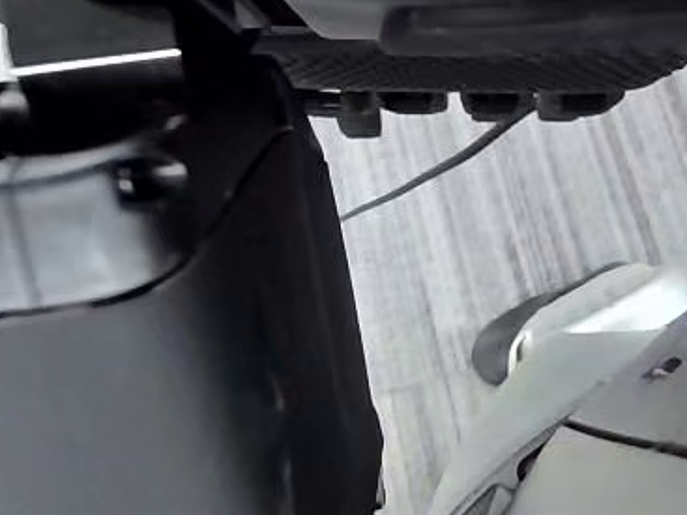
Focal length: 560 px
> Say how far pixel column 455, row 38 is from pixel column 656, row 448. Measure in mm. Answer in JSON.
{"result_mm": 75}
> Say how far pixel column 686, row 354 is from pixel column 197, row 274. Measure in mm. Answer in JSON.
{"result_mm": 98}
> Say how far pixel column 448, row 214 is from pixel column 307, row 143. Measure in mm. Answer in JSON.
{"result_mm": 593}
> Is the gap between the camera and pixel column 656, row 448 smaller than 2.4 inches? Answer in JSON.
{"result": false}
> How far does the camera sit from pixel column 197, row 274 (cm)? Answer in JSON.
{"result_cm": 5.2}
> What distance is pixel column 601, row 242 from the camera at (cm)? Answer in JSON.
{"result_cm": 57.6}
